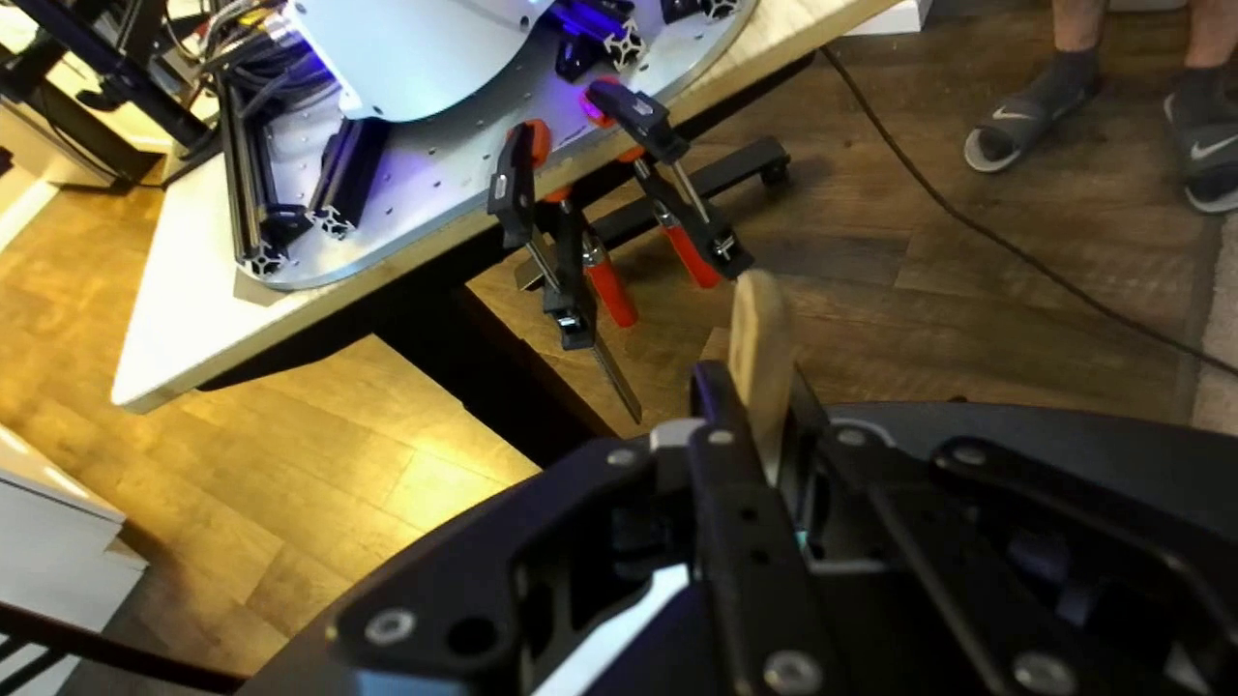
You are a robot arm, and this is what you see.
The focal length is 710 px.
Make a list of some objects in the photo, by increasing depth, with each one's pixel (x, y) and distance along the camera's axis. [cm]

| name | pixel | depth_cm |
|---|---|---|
| round metal plate | [432, 172] | 49.6 |
| black slide sandal | [1023, 120] | 135.4 |

